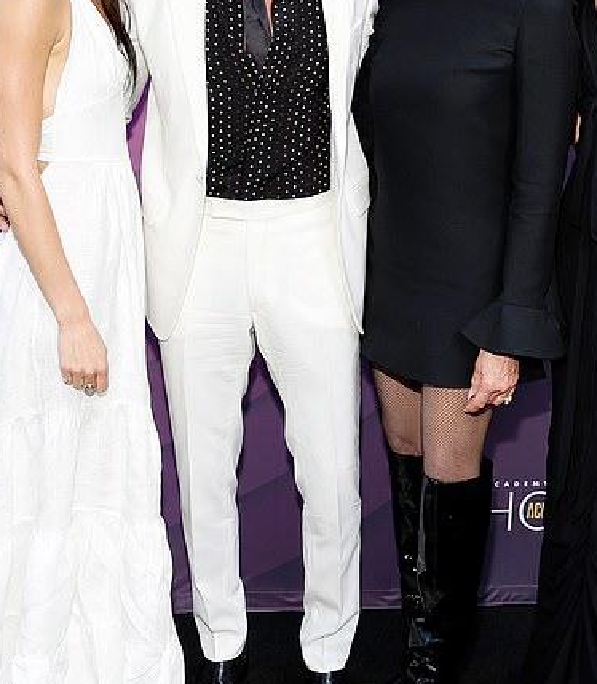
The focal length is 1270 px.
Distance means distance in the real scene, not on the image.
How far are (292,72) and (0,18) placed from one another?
59cm

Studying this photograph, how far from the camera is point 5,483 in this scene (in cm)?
240

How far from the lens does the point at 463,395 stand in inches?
98.9

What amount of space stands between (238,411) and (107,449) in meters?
0.37

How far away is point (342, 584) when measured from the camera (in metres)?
2.76

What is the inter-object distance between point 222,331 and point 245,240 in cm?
20

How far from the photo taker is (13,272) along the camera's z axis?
2.37 metres

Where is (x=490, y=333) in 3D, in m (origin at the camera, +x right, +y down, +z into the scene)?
(0.36, -0.02, 2.39)

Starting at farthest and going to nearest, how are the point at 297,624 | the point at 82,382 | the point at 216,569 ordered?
1. the point at 297,624
2. the point at 216,569
3. the point at 82,382

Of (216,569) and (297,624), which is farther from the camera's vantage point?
(297,624)

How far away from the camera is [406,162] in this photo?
2.43m

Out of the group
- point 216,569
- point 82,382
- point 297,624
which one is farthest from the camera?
point 297,624

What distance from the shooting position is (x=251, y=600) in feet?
11.5

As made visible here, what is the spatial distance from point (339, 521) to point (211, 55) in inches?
39.5

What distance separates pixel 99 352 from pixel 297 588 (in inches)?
55.6

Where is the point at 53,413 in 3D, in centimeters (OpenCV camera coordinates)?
(-46, 13, 239)

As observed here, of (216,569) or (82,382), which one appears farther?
(216,569)

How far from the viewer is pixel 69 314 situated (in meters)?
2.28

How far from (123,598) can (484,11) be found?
1311mm

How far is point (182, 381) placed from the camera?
2.65 metres

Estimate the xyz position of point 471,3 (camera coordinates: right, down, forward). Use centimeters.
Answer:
(32, -63, 234)

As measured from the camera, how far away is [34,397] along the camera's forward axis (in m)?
2.38

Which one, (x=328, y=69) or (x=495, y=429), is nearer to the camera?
(x=328, y=69)
